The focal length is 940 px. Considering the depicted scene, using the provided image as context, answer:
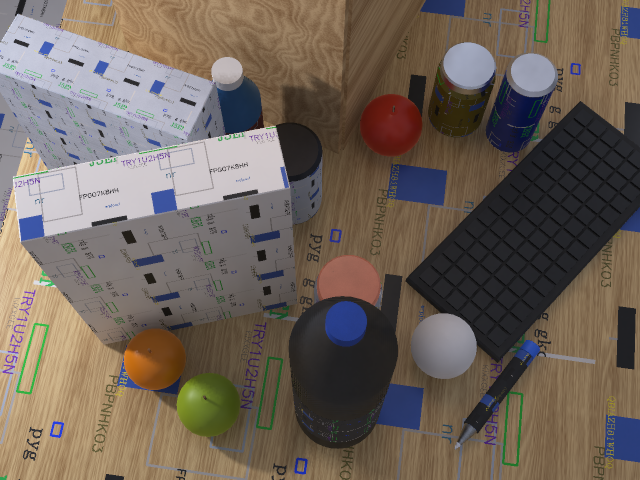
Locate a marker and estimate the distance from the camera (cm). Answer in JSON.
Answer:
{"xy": [498, 391], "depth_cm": 96.1}

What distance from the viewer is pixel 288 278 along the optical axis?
928 mm

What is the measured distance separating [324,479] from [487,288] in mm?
262

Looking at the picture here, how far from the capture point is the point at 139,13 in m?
1.004

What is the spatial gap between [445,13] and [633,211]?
1.080 ft

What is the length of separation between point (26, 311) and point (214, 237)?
1.062ft

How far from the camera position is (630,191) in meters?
1.043

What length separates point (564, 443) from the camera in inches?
37.79

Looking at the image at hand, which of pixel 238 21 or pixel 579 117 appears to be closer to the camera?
pixel 238 21

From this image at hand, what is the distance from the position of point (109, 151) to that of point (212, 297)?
178 millimetres

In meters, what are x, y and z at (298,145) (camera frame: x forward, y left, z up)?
(0.945, 0.022, 0.095)

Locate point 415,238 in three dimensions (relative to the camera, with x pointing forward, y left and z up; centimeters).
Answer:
(104.0, -10.5, 0.2)

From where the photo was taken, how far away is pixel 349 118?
1029 mm

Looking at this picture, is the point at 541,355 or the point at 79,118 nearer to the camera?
the point at 79,118

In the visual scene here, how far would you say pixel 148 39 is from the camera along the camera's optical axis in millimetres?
1048

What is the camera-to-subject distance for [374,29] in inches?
37.30

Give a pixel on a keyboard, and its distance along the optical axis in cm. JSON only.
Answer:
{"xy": [534, 231], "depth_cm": 102.8}

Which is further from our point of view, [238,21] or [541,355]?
[541,355]

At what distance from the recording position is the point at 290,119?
1.056 m
